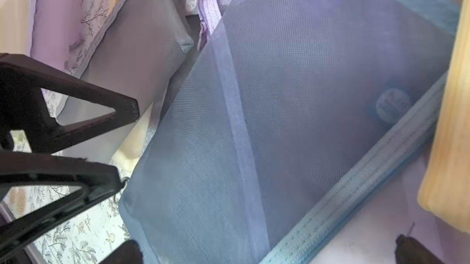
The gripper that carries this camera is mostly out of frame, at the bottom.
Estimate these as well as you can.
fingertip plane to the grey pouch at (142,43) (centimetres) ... 16.5
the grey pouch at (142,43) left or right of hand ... left
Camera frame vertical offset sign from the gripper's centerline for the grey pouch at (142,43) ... up
